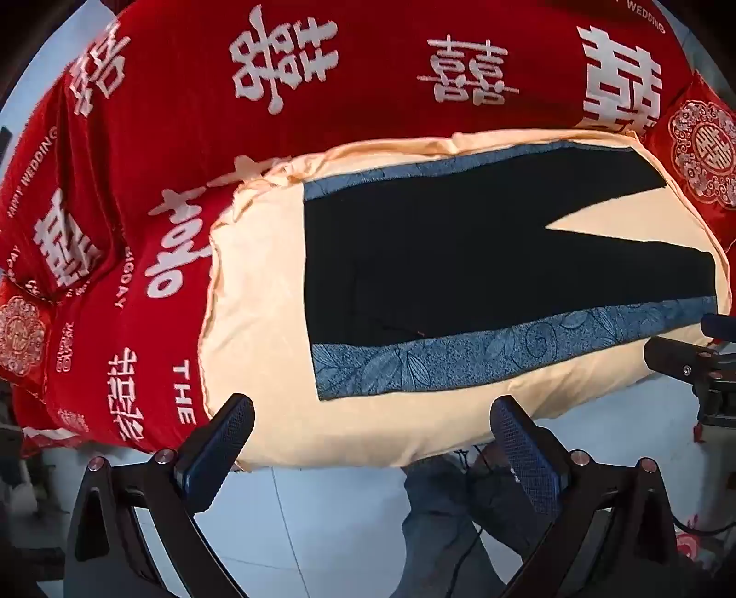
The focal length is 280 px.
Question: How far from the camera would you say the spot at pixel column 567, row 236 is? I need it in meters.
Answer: Its depth is about 0.297 m.

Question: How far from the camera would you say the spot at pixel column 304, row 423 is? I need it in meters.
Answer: Its depth is about 0.321 m.

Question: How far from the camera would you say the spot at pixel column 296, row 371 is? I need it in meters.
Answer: Its depth is about 0.325 m.

